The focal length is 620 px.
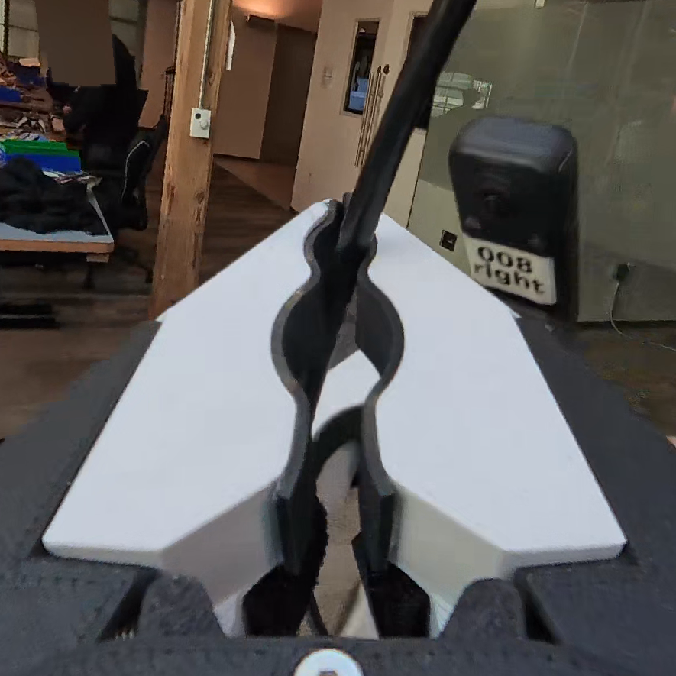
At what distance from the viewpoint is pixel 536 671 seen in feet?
0.181

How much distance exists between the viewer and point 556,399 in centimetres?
8.3

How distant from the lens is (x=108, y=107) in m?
3.555

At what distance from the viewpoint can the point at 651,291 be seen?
4.539 metres

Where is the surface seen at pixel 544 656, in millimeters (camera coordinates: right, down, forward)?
(18, 26, 56)

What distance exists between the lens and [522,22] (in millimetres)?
2685

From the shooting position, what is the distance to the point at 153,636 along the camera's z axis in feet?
0.201

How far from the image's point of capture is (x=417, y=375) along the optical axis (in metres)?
0.087

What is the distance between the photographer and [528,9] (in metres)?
2.654

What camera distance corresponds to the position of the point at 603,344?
14.020ft
